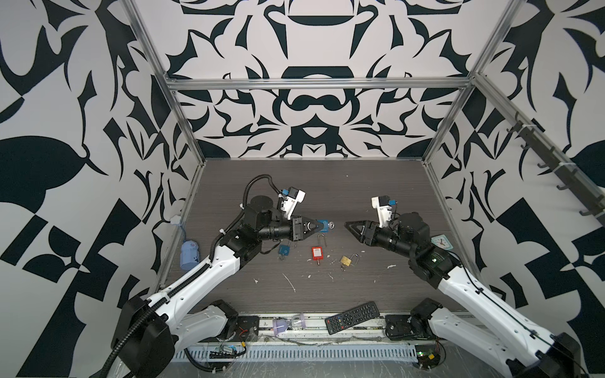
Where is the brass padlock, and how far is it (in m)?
(347, 261), 0.897 m
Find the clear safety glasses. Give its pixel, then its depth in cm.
(297, 322), 75.9 cm
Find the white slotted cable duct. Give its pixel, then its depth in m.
(237, 352), 0.716 m
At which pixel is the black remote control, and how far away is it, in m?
(335, 324), 0.756 m
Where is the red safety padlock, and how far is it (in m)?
(317, 252), 0.903 m
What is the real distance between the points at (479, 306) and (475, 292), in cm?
2.5
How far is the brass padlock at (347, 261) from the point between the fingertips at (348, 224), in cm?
23.0
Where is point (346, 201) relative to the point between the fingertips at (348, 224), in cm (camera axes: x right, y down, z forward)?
-2.0, -7.5, -6.2
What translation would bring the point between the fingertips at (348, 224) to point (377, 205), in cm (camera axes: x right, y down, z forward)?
7.1, -6.2, -5.3
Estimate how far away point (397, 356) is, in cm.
71.6
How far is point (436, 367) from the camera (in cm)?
70.0
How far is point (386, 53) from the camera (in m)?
0.89
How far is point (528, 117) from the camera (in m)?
0.72
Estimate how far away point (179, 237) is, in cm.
99.1
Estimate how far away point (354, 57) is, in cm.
89.5
